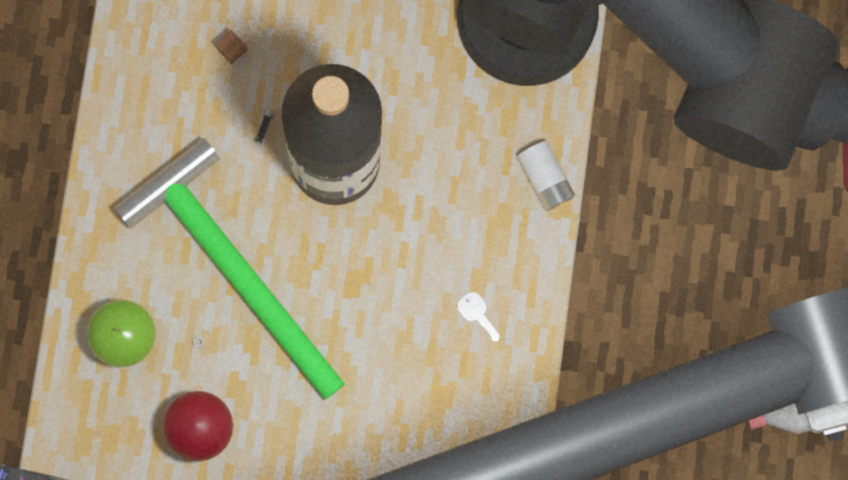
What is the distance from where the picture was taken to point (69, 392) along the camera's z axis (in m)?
2.003

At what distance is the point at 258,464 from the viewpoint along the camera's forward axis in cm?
199.9

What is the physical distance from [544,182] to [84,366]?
1.569 feet

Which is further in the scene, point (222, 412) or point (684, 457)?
point (684, 457)

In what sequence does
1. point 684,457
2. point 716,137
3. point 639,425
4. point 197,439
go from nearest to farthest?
point 639,425
point 716,137
point 197,439
point 684,457

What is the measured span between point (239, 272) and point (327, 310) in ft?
0.309

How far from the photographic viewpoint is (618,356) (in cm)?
293.7

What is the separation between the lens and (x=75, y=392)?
2.003m

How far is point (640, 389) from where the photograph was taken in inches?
60.46

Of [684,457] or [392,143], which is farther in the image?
[684,457]

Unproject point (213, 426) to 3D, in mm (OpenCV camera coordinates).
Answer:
(-196, 174, 1940)

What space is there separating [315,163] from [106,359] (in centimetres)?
30.6

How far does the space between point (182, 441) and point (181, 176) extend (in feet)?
0.850

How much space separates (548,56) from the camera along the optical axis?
6.656ft

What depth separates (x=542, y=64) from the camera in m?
2.027

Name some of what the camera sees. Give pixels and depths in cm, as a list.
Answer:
- ball (197, 426): 193.6 cm
- cube (231, 47): 203.4 cm

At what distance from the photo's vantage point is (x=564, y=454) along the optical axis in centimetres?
150.9

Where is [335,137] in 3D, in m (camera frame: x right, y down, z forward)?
(-0.076, -0.088, 1.779)
